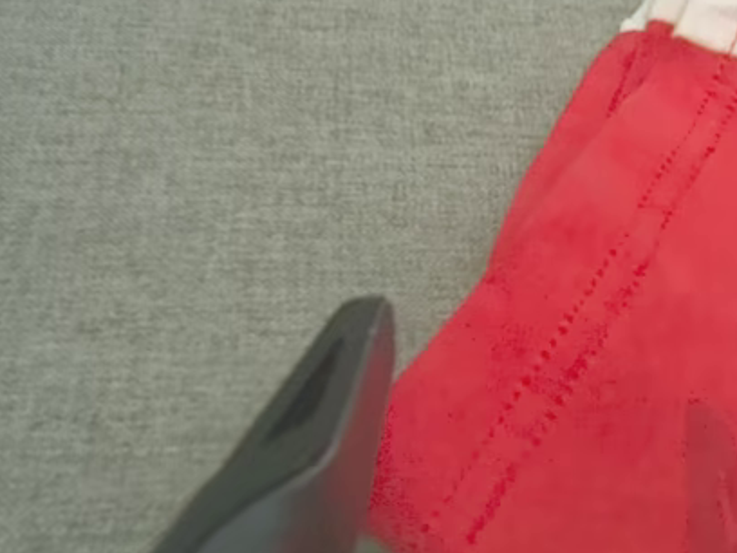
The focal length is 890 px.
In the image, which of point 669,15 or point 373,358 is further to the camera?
point 669,15

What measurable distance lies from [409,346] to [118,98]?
0.226 feet

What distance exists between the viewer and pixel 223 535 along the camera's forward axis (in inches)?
3.07

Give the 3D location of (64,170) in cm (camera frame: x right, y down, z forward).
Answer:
(-4.7, -1.7, 15.2)

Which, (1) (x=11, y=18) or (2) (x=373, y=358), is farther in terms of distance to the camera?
(1) (x=11, y=18)

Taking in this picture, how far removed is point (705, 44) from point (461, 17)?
4.8 cm

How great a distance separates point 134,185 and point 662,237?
0.09m

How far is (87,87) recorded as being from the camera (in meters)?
0.16

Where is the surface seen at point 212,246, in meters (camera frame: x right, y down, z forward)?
(-0.023, -0.004, 0.144)

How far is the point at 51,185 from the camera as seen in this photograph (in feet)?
0.49

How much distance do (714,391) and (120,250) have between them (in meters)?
0.09

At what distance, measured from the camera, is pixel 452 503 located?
11.5 centimetres

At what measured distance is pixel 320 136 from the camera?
0.16 meters

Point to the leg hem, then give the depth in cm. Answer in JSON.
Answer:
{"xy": [645, 212], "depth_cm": 13.9}

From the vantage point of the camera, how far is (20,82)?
0.16 meters

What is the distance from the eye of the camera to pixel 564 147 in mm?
151

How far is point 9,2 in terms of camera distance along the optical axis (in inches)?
6.92
